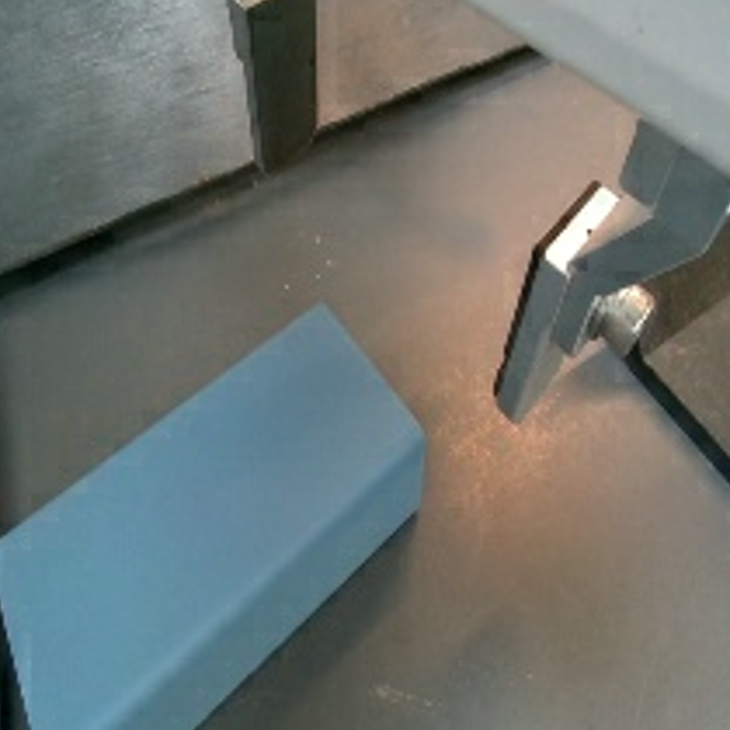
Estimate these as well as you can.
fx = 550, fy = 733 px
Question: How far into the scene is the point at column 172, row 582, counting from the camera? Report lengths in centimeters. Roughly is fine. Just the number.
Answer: 12

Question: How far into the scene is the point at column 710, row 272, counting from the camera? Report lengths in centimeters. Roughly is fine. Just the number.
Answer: 20

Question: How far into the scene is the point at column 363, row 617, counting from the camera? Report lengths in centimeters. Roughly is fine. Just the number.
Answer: 15

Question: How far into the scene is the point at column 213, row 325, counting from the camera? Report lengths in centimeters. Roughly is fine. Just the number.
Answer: 21

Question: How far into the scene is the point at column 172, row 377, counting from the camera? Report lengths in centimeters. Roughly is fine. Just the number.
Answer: 19

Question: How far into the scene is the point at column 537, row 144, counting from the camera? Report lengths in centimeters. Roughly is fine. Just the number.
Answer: 26

